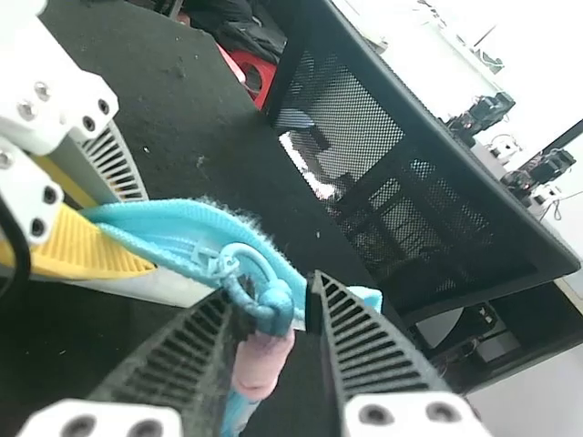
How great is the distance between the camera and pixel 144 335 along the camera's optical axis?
29.8 centimetres

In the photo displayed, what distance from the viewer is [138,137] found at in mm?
431

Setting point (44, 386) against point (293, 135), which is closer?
point (44, 386)

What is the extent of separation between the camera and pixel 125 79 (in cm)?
48.1

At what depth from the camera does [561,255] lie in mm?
456

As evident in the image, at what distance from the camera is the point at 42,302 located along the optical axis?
0.269 m

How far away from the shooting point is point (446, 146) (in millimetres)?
495

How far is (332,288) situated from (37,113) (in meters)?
0.104

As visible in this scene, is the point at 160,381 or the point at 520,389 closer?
the point at 160,381

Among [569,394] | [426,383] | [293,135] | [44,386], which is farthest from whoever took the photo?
[569,394]

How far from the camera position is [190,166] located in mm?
452

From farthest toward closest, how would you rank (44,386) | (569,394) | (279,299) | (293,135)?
(569,394) → (293,135) → (44,386) → (279,299)

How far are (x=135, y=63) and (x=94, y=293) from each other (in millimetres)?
334

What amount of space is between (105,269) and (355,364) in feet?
0.379

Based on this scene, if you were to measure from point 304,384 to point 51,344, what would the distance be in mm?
199

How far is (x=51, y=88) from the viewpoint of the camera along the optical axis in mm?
132

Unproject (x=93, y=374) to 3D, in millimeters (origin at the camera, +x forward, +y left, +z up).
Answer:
(263, 122, -102)

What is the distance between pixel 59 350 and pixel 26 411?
38 mm

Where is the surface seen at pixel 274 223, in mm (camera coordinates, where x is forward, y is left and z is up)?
(473, 14, -11)

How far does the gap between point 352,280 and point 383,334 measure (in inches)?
15.76

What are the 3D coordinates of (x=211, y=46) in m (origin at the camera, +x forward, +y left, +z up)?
(0.677, 0.122, 0.273)

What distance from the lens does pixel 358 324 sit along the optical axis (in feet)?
0.344

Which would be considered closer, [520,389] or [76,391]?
[76,391]
